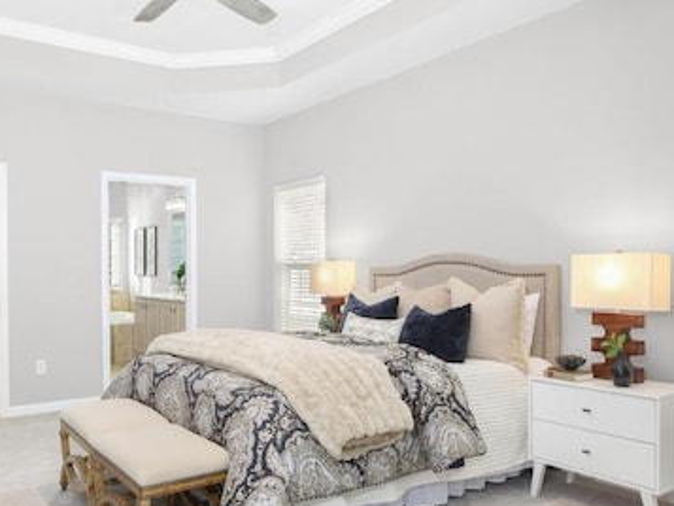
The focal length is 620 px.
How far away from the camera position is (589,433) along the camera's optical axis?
10.2ft

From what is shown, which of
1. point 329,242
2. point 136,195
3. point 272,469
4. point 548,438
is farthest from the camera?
point 136,195

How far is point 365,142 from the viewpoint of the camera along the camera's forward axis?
17.2ft

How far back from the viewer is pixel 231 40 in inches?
191

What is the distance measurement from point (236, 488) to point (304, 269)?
3.76m

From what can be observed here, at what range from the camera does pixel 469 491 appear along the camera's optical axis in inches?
134

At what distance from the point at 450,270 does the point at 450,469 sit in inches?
63.5

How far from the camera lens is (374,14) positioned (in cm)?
428

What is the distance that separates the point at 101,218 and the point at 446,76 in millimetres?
3112

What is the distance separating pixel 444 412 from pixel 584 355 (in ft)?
3.63

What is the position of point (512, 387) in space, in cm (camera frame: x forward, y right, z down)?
(353, 94, 74)

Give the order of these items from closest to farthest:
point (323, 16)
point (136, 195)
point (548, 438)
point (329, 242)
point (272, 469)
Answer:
point (272, 469)
point (548, 438)
point (323, 16)
point (329, 242)
point (136, 195)

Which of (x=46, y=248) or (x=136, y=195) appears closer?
(x=46, y=248)

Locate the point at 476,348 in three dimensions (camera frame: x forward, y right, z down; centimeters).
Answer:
(378, 81, 56)

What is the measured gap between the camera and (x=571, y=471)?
10.9ft

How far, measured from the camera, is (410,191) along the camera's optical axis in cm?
484

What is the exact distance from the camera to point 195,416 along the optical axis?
2.82 meters

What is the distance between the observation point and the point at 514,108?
4.14 m

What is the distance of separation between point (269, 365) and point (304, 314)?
3149 millimetres

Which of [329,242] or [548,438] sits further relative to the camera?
[329,242]

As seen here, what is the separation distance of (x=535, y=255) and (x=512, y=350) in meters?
0.65

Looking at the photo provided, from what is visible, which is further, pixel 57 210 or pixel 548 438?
pixel 57 210

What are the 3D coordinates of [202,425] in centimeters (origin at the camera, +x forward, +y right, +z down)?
(274, -61, 78)
